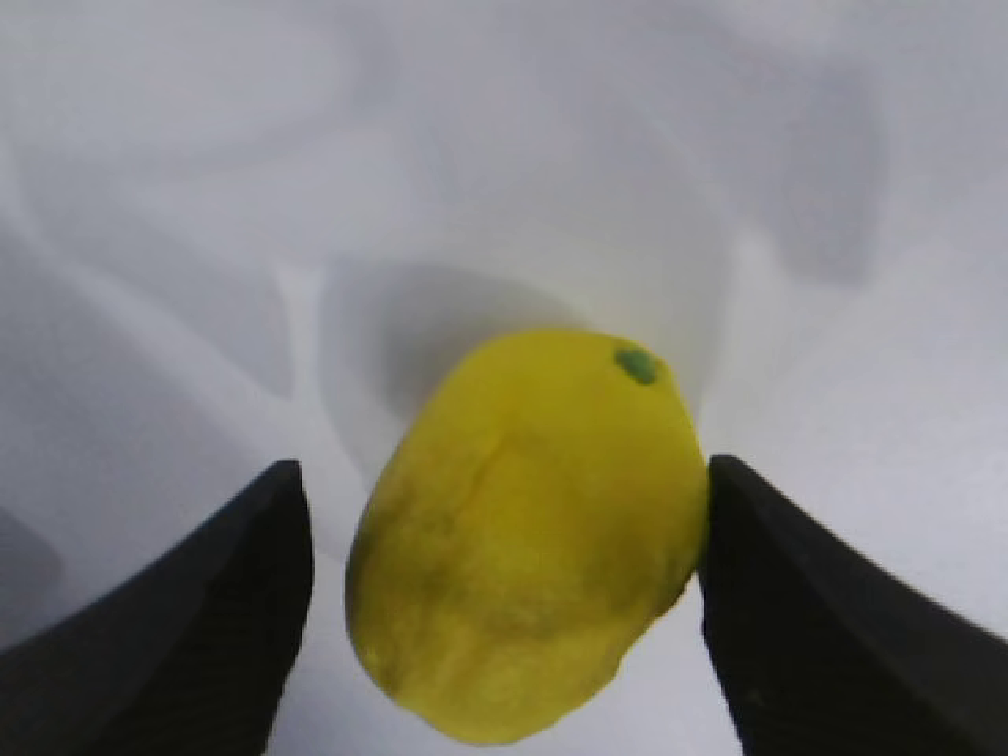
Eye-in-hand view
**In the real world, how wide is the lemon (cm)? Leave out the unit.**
4.2

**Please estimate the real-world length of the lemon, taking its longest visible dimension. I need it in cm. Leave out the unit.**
6.0

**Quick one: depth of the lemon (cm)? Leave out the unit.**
9.6

